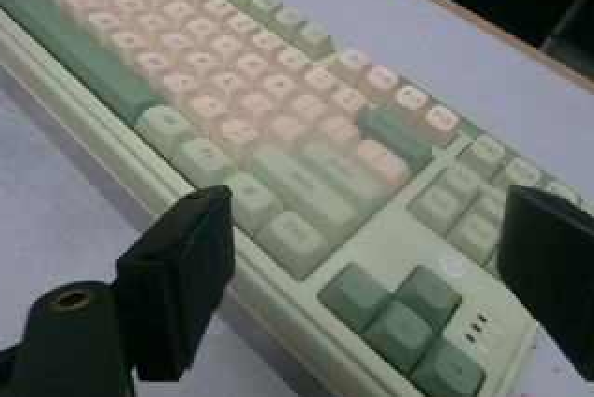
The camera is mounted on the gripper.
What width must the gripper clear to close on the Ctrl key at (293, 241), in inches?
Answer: 0.9 in
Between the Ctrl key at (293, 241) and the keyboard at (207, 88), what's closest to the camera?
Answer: The Ctrl key
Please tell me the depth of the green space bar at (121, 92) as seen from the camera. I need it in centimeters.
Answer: 16.5 cm
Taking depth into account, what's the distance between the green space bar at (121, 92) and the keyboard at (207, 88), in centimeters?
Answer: 3.6 cm
